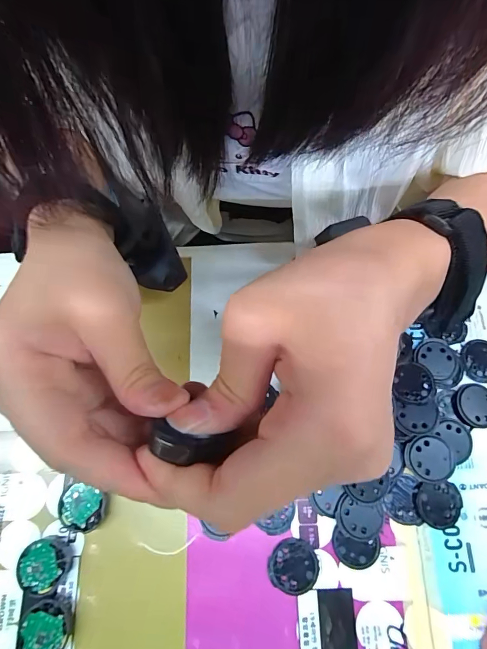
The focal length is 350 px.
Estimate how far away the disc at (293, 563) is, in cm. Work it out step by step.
Opposite edges: (293, 537), (293, 596)
Physical span ≈ 3.6 cm
Span in the image = 596 − 537 = 59 px
Distance from the camera = focal length × physical span / span in the image = 350 × 3.6 / 59 = 21.4 cm
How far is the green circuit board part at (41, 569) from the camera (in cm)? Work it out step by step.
Opposite edges: (44, 538), (44, 595)
Physical span ≈ 3.5 cm
Span in the image = 595 − 538 = 57 px
Distance from the camera = focal length × physical span / span in the image = 350 × 3.5 / 57 = 21.5 cm
